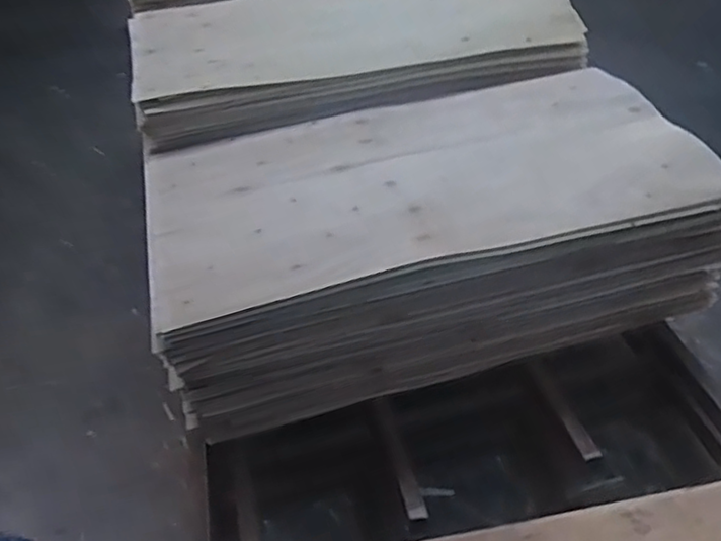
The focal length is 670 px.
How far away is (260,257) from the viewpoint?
1.35 metres

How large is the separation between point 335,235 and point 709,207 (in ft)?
2.65

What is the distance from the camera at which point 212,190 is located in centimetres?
154.0

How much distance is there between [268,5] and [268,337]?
4.061ft

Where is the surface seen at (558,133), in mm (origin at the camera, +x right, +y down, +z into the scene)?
(469, -325, 1574)

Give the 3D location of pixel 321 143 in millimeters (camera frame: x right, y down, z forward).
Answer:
(-96, -313, 1643)

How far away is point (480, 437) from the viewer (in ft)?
5.21

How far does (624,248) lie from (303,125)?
844 mm

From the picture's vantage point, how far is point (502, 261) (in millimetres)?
1384

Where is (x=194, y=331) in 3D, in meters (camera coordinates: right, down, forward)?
(-0.307, 0.113, 1.251)

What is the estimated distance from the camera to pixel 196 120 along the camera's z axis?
5.637 ft

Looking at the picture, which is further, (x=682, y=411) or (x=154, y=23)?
(x=154, y=23)

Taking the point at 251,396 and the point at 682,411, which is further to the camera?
the point at 682,411

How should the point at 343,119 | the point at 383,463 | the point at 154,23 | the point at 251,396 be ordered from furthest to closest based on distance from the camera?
1. the point at 154,23
2. the point at 343,119
3. the point at 383,463
4. the point at 251,396

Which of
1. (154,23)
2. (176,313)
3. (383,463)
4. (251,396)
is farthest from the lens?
(154,23)

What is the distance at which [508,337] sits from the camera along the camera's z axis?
1.52 metres

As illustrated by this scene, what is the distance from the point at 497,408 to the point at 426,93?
2.846 ft

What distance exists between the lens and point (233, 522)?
4.994 feet

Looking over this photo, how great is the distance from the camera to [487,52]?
6.174ft

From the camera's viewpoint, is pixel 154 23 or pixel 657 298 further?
pixel 154 23

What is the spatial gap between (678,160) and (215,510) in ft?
4.29

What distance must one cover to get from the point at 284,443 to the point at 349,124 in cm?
81.7

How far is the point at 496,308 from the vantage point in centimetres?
145.4
